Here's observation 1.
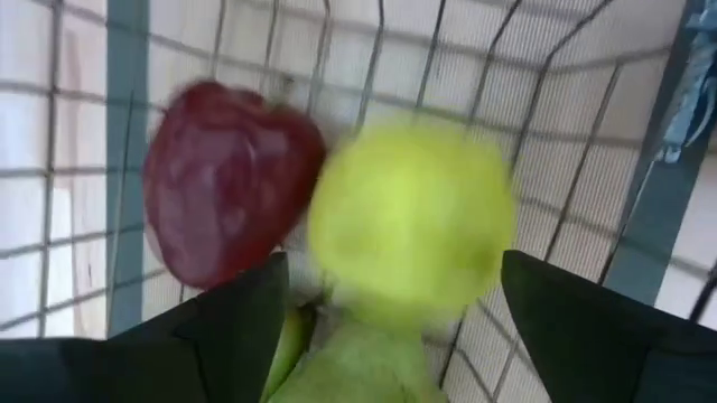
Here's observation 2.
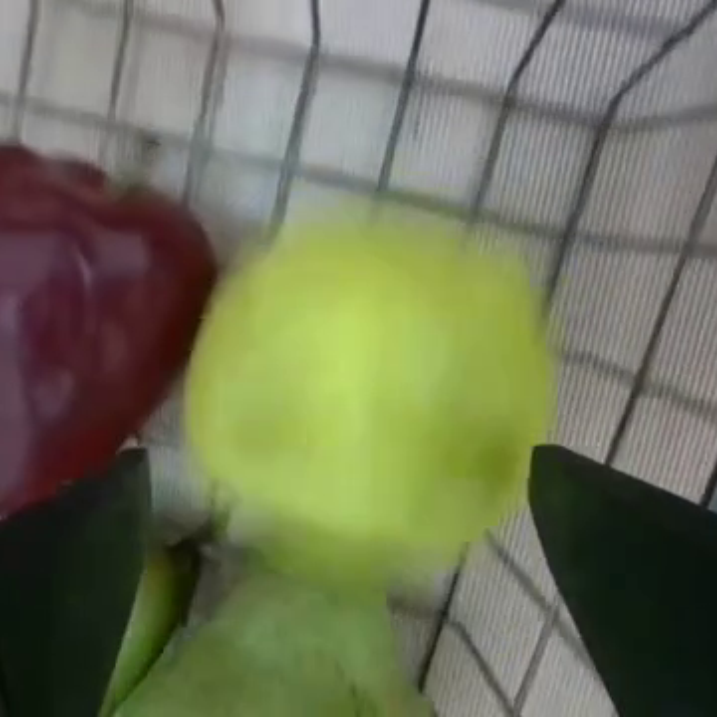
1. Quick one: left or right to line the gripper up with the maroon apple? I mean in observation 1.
Left.
